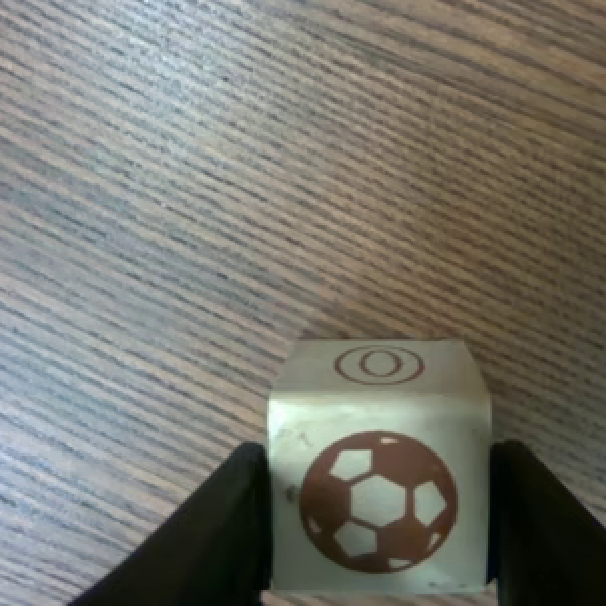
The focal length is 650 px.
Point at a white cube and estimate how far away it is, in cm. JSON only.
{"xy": [380, 402], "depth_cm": 8.6}
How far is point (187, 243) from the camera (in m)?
0.12
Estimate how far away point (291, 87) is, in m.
0.11
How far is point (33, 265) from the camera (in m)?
0.12
